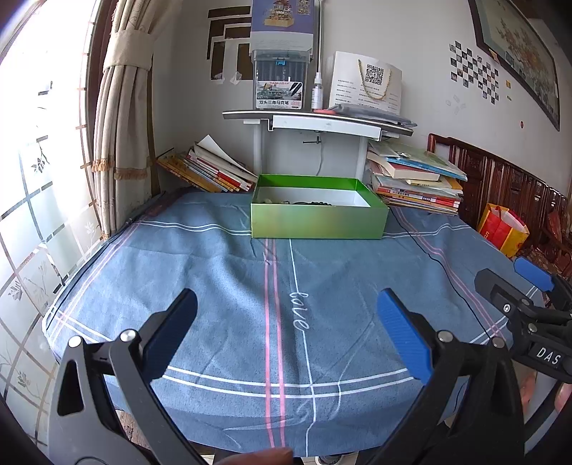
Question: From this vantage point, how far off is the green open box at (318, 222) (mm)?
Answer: Approx. 412 mm

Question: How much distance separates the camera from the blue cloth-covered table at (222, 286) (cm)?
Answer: Approx. 30.6 cm

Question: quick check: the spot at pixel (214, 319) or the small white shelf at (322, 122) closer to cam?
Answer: The spot at pixel (214, 319)

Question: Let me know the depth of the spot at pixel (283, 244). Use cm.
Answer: Approx. 41.0 cm

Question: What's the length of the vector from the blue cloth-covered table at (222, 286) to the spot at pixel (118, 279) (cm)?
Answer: Approx. 19.1 cm

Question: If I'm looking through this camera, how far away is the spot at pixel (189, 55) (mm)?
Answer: Approx. 527 mm

